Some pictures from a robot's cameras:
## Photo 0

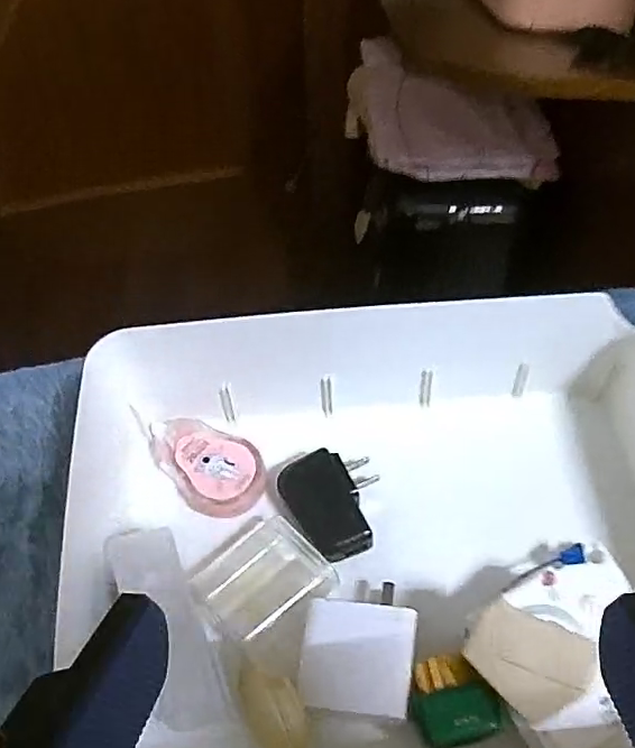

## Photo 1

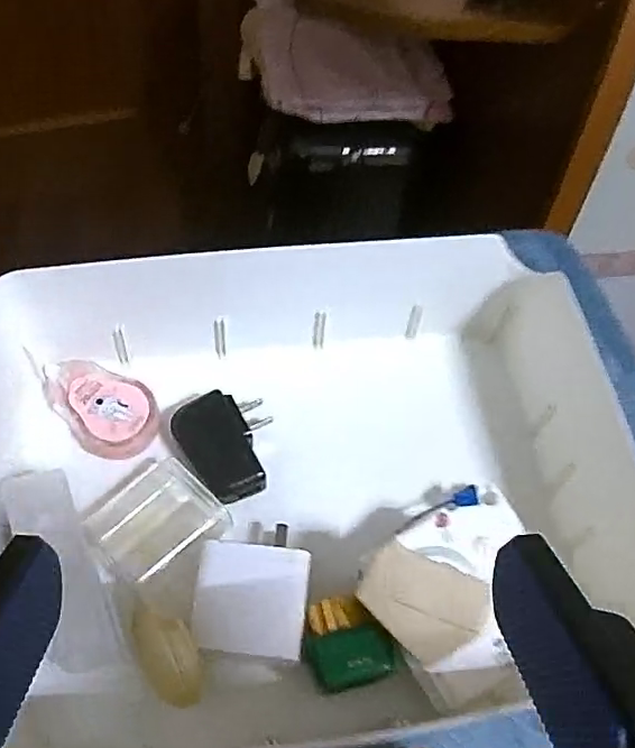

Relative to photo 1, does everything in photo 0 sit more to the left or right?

right

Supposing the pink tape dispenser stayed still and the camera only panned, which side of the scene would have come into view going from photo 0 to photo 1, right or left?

right

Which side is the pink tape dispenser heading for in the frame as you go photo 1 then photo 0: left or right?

right

